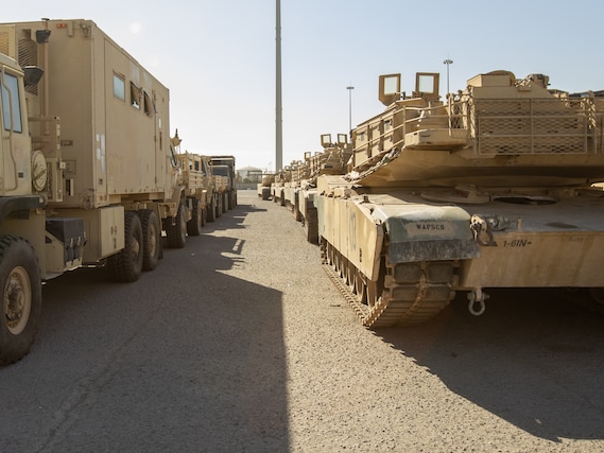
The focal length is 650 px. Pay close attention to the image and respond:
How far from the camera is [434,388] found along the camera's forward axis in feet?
16.8

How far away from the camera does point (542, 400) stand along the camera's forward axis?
16.1ft

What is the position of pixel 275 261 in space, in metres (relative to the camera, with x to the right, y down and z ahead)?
(-0.51, 0.63, 11.99)

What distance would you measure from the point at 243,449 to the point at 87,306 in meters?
4.65

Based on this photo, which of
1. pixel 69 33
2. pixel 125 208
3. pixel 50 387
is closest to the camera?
pixel 50 387

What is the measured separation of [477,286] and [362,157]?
2.80 metres

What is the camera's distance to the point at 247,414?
14.6 feet

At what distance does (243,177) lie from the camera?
74.8 m

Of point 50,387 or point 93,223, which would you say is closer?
point 50,387

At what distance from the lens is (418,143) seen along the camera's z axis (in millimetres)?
5966

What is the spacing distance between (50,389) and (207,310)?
2.98m

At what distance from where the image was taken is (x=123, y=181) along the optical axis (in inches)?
348

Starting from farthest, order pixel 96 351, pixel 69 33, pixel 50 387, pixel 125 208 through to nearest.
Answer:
pixel 125 208
pixel 69 33
pixel 96 351
pixel 50 387

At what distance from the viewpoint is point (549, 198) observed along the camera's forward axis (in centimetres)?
682

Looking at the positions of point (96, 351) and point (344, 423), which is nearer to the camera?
point (344, 423)

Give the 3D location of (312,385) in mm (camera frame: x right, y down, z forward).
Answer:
(69, 1209, 5086)

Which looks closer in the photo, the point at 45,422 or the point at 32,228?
the point at 45,422

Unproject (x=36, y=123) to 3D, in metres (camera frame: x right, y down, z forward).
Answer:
(-2.90, -1.12, 6.79)

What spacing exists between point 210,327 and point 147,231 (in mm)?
4105

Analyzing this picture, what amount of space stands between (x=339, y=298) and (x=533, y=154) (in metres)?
3.36

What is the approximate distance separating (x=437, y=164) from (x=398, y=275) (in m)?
1.47

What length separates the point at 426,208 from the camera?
19.0ft

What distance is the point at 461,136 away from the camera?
5.97m
